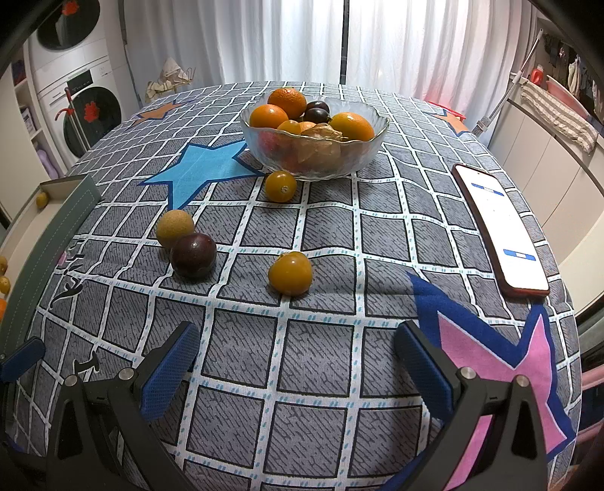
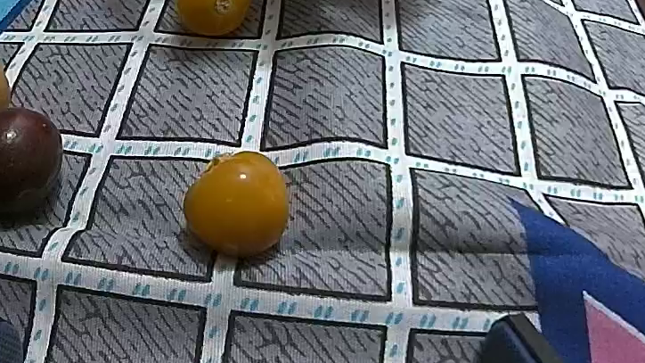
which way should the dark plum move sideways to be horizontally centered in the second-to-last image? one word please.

Right

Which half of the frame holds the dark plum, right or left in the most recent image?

Left

